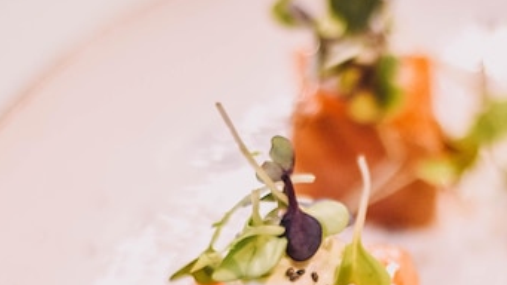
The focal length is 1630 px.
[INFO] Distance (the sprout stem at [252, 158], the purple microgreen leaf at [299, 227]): 0.6 inches
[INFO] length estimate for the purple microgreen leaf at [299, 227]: 0.6 inches
